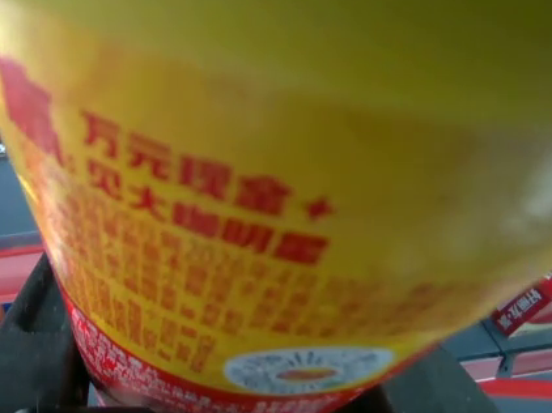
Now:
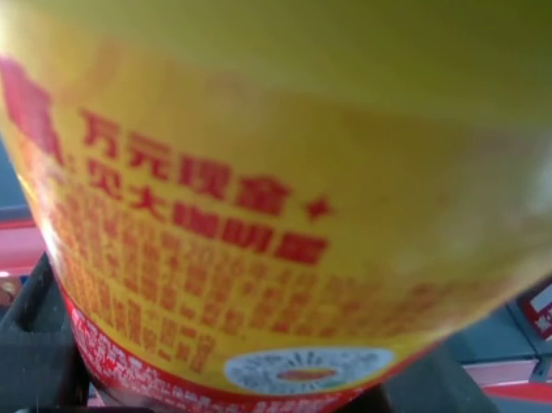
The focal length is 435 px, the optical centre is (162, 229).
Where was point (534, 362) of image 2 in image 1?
[499, 359]
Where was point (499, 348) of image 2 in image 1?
[466, 347]
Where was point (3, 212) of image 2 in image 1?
out of view
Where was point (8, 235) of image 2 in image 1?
out of view
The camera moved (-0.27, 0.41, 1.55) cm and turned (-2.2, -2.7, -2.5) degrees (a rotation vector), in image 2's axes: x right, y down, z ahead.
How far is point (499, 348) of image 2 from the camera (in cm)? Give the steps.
Same point in image 1: (466, 347)
Lens distortion: small
Without the rotation = (466, 347) rotated by (2.2, 2.7, 2.5) degrees = (489, 347)
Shift in x = 489 - 499 = -10 px
Pixels from centre = 489 - 162 = 327 px
Depth = (focal length × move right - pixels from centre × move ahead) / shift = (435 × (-0.27) - 327 × 1.55) / (-10) = (-117.45 - 506.85) / (-10) = -624.3 / (-10) = 62.4 cm
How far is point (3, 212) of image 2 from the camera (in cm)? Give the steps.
Same point in image 1: out of view, so can't triangulate
Depth ≈ 28.7 cm
